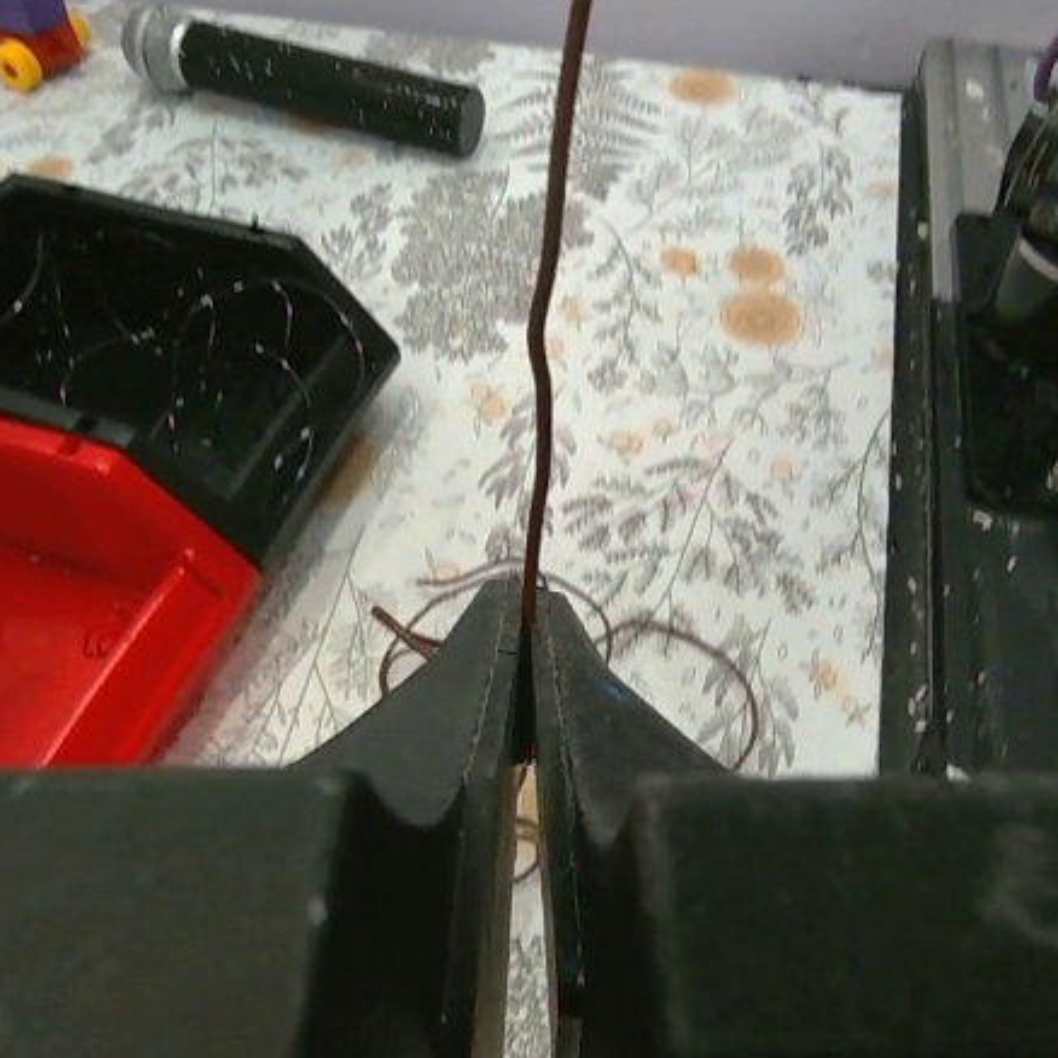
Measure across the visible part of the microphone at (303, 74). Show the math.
Real size ≈ 3.7 cm
Edges: (294, 113), (310, 49)
Size in pixels = √((310 − 294)² + (113 − 49)²) = 66 px
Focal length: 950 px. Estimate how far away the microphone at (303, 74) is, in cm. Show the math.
Depth = focal length × real size ÷ size in pixels = 950 × 3.7 ÷ 66 = 53.3 cm
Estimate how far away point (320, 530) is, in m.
0.386
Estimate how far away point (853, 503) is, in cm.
39.3
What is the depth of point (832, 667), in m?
0.347
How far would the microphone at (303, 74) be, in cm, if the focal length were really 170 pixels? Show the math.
Depth = focal length × real size ÷ size in pixels = 170 × 3.7 ÷ 66 = 9.5 cm
